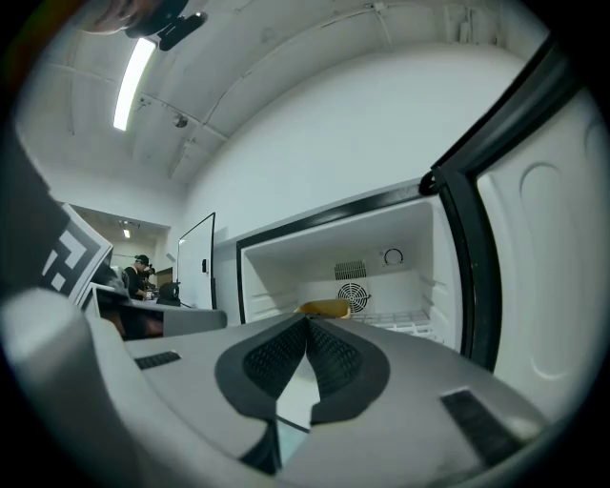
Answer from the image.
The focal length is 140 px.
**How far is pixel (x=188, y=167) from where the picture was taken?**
204.5 cm, roughly.

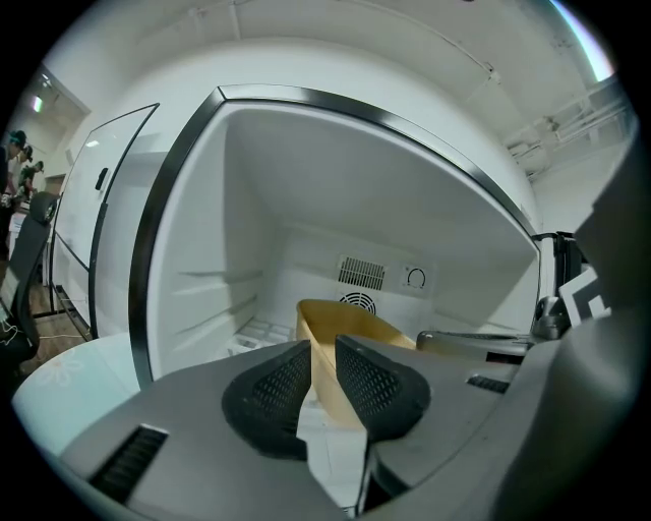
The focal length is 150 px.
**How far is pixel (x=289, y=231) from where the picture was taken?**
26.4 cm, roughly.

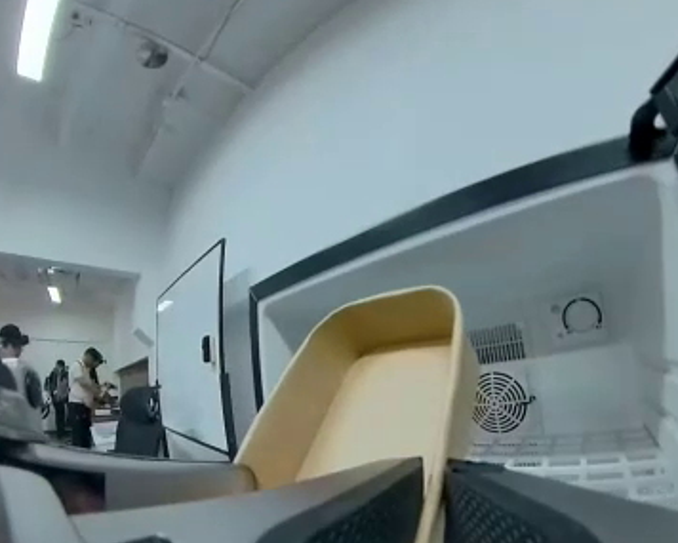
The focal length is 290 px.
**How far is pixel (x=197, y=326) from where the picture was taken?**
138.9 cm, roughly.

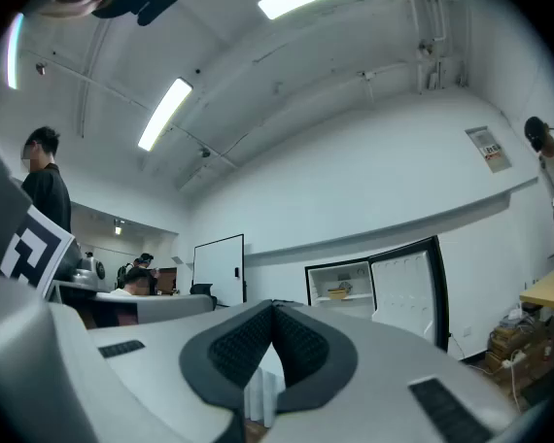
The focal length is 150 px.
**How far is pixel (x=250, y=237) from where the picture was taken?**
189.3 cm, roughly.

